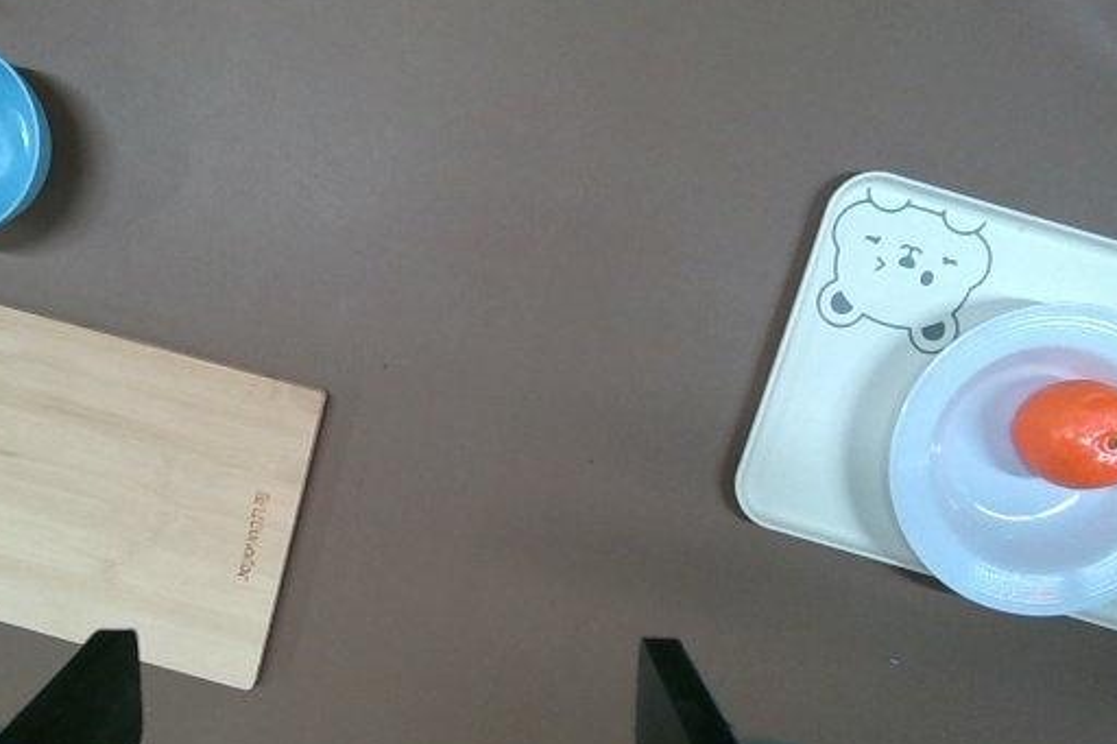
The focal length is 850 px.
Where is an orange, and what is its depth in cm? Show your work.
Position in the image: (1074, 433)
Edge pixels: (1072, 380), (1072, 485)
Span in the image = 485 − 380 = 105 px
Real span ≈ 7.1 cm
Distance = focal length × real span / span in the image = 850 × 7.1 / 105 = 57.5 cm
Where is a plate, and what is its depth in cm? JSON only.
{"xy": [958, 487], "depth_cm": 61.3}
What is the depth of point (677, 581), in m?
0.632
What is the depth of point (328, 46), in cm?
60.3
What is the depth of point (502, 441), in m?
0.628
